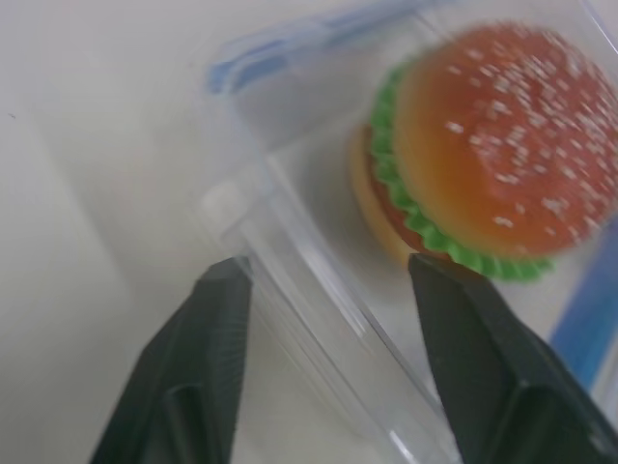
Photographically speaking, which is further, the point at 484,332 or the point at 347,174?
the point at 347,174

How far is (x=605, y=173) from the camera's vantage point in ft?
0.398

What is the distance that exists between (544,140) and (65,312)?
152mm

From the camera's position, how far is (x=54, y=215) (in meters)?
0.115

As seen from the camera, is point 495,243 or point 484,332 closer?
point 484,332

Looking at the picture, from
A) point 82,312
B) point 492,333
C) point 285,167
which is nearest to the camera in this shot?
point 492,333

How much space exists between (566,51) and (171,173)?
0.462 ft

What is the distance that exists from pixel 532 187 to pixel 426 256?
39 mm

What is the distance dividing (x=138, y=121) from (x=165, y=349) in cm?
9.4

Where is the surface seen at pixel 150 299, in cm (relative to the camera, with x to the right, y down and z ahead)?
(-4.9, 2.0, 11.7)

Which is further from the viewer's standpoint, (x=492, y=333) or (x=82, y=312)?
(x=82, y=312)

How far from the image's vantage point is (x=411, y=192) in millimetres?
129

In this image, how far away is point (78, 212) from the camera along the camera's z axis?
11.7 centimetres

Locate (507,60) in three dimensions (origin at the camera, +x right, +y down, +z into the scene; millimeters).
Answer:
(63, -55, 119)

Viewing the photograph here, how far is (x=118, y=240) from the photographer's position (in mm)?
119

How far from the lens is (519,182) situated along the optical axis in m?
0.114

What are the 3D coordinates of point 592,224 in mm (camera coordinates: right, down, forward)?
(92, -3, 122)

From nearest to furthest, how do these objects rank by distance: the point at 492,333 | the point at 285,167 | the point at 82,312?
the point at 492,333 → the point at 82,312 → the point at 285,167

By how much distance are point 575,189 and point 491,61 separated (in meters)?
0.048

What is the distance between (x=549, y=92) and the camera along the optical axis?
120mm

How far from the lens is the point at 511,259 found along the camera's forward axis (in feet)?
0.421

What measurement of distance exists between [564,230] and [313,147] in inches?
3.65

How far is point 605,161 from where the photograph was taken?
0.399ft
